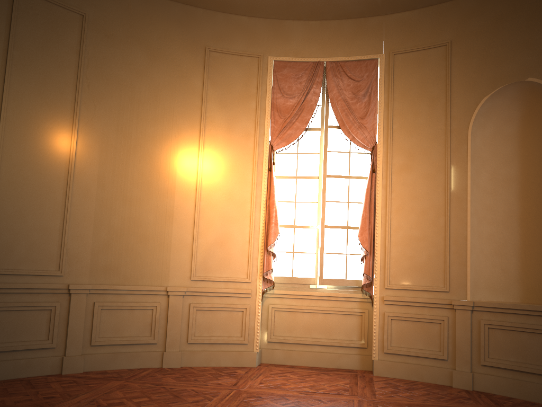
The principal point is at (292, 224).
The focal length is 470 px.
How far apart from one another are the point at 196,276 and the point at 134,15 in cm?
307

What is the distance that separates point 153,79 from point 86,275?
2334 millimetres

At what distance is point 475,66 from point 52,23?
4.48 m

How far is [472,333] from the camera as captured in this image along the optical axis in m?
4.83

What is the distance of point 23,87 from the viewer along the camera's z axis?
4.58 m

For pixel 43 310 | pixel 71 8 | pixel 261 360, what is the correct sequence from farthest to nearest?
1. pixel 261 360
2. pixel 71 8
3. pixel 43 310

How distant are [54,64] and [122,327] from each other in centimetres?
282

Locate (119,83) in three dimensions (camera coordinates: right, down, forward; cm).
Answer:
(-193, -158, 523)

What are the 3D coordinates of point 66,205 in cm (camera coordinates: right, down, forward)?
(-232, -20, 481)

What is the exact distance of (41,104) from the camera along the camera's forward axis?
15.4 feet

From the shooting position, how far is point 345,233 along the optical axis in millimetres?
5693

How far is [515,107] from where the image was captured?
5092mm

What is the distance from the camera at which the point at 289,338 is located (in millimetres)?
5685

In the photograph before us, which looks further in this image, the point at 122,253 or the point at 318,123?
the point at 318,123

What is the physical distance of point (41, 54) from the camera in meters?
4.72

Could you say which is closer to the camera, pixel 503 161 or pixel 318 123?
pixel 503 161

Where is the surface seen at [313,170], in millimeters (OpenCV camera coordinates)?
(256, -681, 5896)

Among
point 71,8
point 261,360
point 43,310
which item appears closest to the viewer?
point 43,310

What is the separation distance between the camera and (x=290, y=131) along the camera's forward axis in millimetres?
5715

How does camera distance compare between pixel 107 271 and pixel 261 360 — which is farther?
pixel 261 360

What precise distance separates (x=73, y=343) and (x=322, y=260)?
283 centimetres

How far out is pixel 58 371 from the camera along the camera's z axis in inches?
184

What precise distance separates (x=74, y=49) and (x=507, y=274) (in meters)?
5.19
